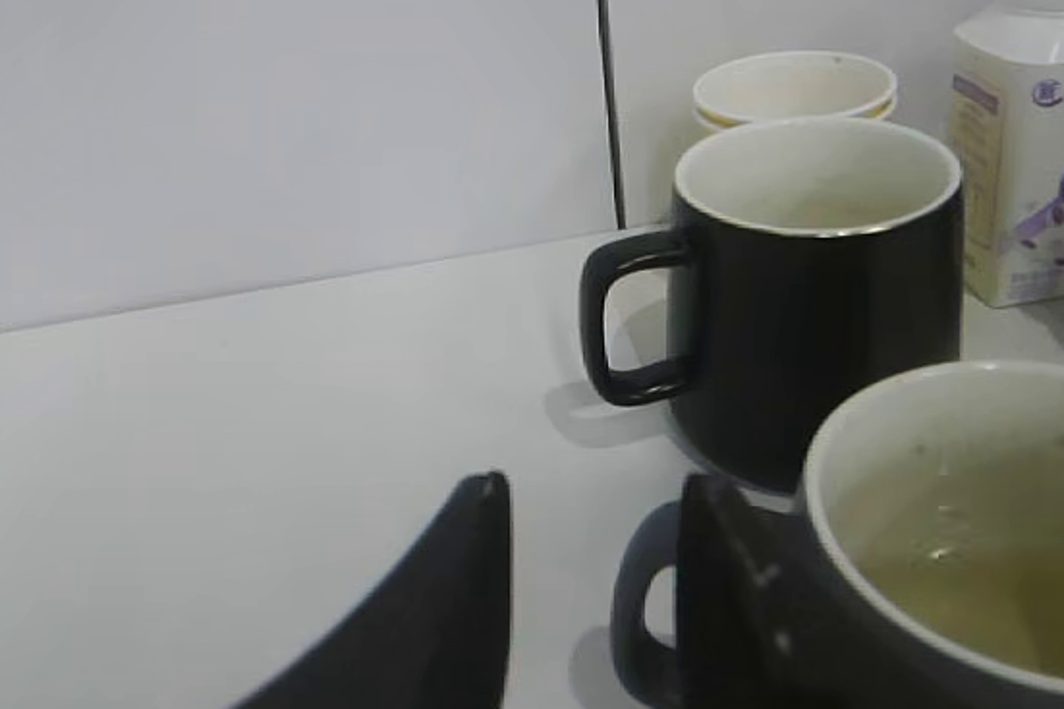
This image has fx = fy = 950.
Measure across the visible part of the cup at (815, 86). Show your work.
Real span ≈ 7.0 cm
Endpoints: (694, 96), (896, 80)
Span in pixels = √((896 - 694)² + (96 - 80)²) = 203 px
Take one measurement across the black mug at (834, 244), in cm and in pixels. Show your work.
Real span ≈ 11.6 cm
Endpoints: (634, 405), (949, 153)
Span in pixels = √((949 - 634)² + (405 - 153)²) = 403 px
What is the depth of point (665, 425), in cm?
31.1
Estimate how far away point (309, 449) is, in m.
0.318
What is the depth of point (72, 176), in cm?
38.3
